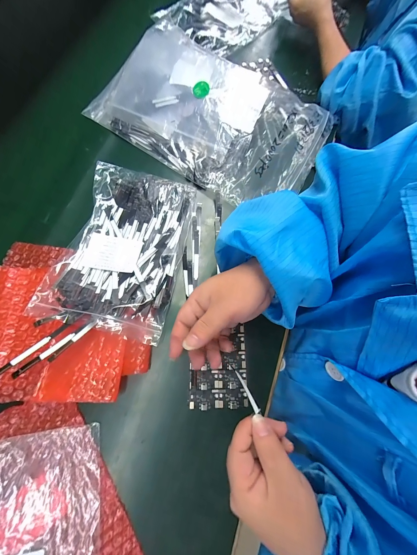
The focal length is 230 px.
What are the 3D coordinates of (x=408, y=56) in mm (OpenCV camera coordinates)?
(279, -309, 323)

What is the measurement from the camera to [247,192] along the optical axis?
0.357m

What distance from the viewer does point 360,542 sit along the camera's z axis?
16.7cm

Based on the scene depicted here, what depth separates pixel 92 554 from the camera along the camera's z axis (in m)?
0.235

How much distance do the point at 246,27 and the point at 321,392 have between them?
655 millimetres

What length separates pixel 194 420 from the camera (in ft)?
0.915

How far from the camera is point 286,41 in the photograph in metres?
0.460

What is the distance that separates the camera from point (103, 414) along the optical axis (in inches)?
10.65

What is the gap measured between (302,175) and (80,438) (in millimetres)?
466

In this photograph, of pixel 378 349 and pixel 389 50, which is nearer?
pixel 378 349

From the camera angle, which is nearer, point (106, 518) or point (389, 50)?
point (106, 518)

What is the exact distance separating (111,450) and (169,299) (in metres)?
0.182

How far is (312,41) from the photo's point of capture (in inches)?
16.98

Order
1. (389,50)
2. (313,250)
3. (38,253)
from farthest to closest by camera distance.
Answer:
1. (389,50)
2. (38,253)
3. (313,250)

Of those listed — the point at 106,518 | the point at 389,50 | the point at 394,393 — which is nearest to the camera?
the point at 394,393

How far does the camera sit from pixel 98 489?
0.824ft

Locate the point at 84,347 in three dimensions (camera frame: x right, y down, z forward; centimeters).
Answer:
(-14.4, 8.2, 27.0)

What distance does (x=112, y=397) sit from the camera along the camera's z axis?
25.3 cm

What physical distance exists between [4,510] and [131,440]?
0.425 feet

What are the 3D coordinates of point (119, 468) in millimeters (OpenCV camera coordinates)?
(-100, 215, 260)

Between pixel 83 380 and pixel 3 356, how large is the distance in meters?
0.087
